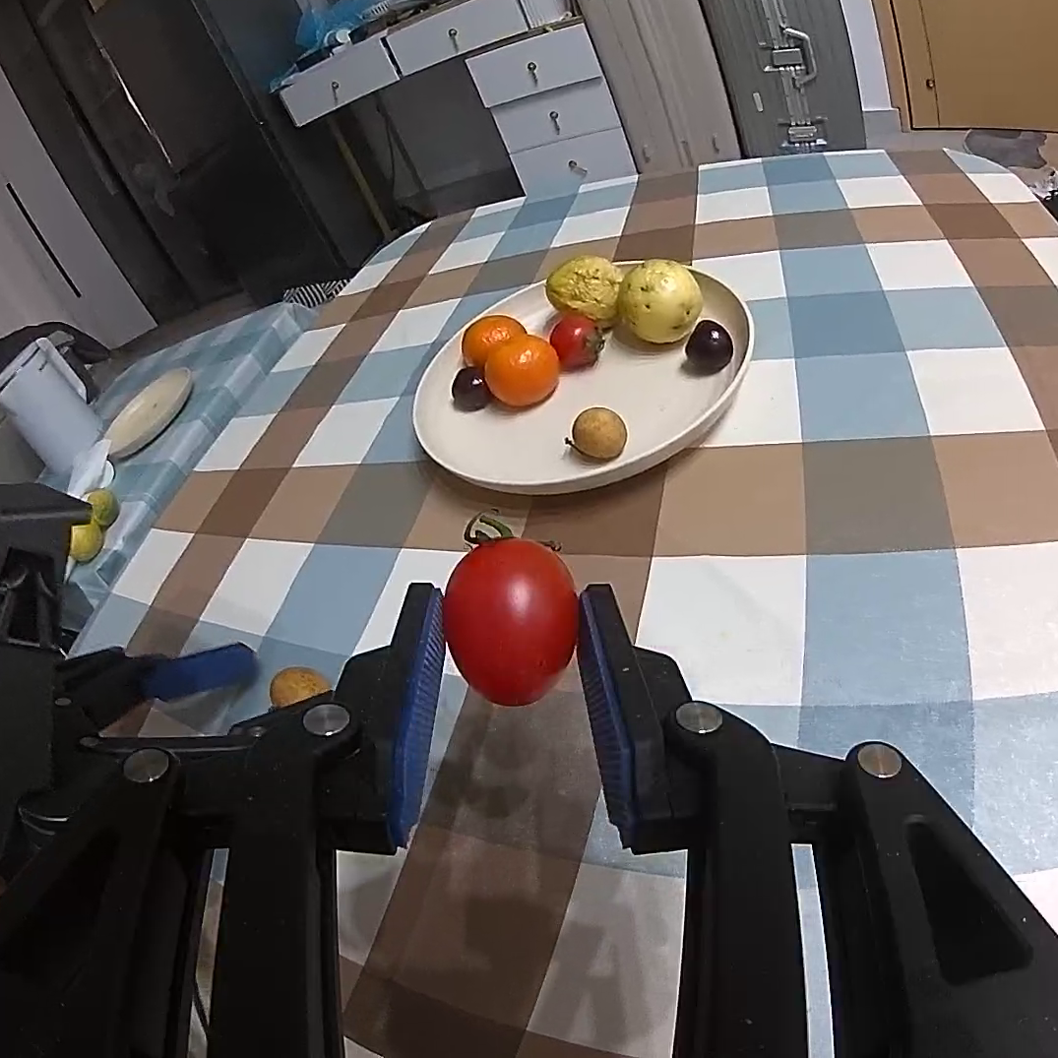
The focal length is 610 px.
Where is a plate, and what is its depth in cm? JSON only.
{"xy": [154, 406], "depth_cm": 84.9}
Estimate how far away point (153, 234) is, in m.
2.201
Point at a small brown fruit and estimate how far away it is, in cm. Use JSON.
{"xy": [596, 438], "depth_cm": 28.6}
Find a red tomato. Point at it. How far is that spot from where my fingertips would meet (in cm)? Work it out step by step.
Where the fingertips would meet: pixel (511, 626), depth ≈ 12.9 cm
Red tomato: pixel (509, 606), depth ≈ 11.4 cm
Ahead = object depth − fingertip depth = 11.4 − 12.9 = -1.5 cm
Right of the fingertips ≈ -0.1 cm
Down from the fingertips ≈ -0.8 cm
Distance = √(ahead² + right² + down²) = √((-1.5)² + (-0.1)² + (-0.8)²) = 1.7 cm
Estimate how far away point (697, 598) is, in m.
0.228
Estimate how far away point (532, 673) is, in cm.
11.3
